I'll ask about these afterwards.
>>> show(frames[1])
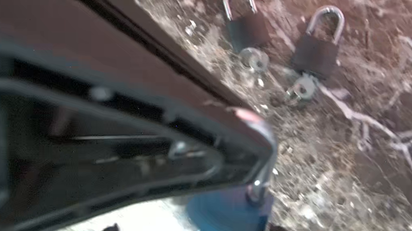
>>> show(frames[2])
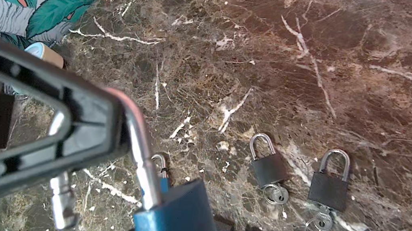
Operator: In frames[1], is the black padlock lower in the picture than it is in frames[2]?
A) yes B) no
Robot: B
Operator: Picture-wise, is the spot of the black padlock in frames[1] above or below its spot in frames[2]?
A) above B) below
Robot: A
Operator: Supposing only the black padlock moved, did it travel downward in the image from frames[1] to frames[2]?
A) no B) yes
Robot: B
